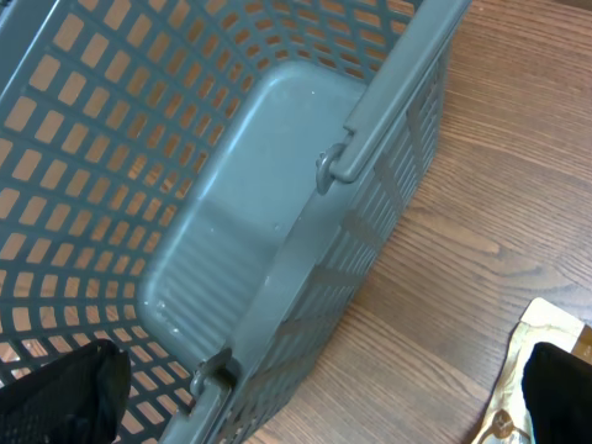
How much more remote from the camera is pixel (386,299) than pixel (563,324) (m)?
0.071
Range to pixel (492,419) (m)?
0.339
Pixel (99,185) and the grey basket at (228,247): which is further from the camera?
grey basket at (228,247)
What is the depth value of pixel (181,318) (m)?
0.469
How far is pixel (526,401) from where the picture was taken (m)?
0.092
